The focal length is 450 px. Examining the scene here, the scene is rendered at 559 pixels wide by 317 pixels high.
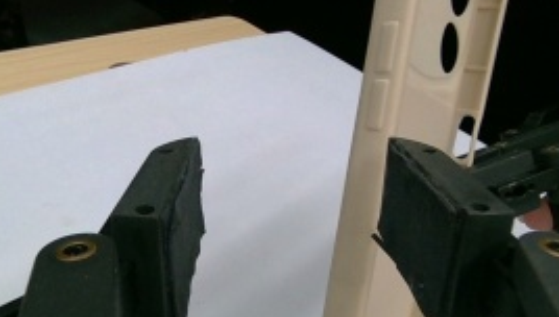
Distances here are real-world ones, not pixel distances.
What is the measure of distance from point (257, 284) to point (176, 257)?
20.6 cm

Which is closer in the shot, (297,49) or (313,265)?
(313,265)

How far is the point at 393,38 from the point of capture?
0.379ft

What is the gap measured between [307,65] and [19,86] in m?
0.312

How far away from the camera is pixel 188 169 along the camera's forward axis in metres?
0.096

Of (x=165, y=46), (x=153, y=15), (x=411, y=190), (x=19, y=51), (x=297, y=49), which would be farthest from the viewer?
(x=153, y=15)

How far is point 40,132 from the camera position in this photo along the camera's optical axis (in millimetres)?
330

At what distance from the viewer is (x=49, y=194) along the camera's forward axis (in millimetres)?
286

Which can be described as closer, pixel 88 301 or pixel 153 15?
pixel 88 301

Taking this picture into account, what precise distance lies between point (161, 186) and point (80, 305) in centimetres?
3.0

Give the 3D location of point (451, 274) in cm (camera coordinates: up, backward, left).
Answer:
(-2.0, -7.7, -2.9)

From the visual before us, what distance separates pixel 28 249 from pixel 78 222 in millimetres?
33

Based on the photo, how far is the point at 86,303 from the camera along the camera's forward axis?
0.197ft

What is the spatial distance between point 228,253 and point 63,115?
6.97 inches

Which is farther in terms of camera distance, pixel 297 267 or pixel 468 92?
pixel 297 267

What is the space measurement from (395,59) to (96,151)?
0.272 m

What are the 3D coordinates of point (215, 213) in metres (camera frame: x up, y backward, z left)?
(-0.039, -0.316, 0.045)

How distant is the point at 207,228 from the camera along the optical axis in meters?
0.304

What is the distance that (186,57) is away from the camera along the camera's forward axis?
48.1cm

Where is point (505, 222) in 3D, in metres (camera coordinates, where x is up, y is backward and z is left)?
(-0.010, -0.073, -0.036)

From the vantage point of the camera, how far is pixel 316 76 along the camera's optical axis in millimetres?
537

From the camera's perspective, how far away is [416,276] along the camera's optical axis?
0.287ft

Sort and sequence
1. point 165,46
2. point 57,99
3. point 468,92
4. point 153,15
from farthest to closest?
point 153,15, point 165,46, point 57,99, point 468,92
